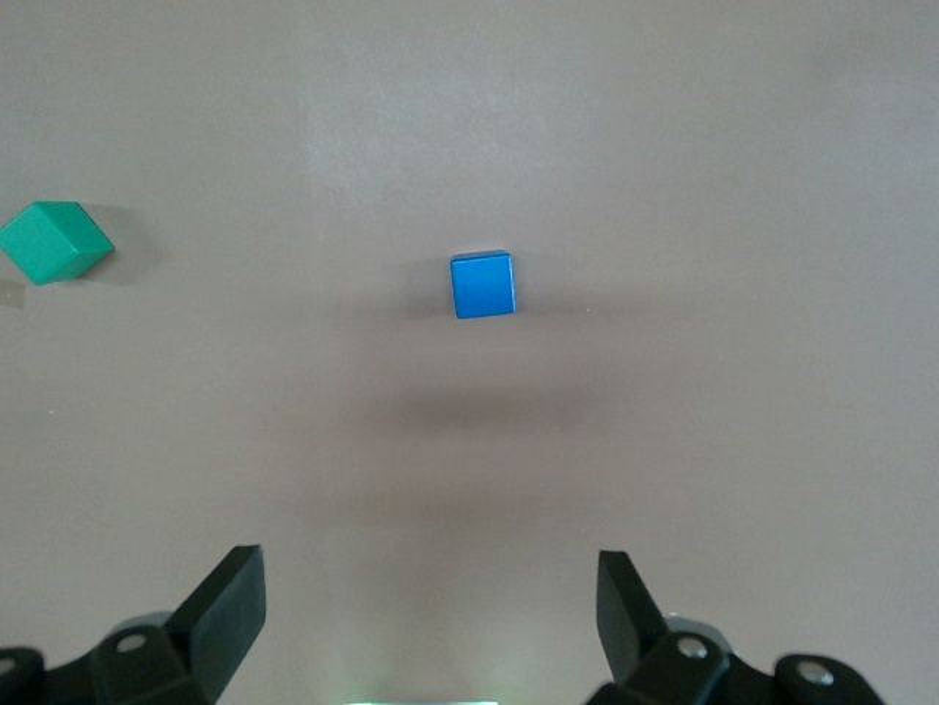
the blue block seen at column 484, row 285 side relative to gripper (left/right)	right
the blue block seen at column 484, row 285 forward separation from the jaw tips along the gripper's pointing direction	31.7cm
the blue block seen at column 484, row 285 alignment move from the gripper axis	right 2.3cm, up 8.1cm
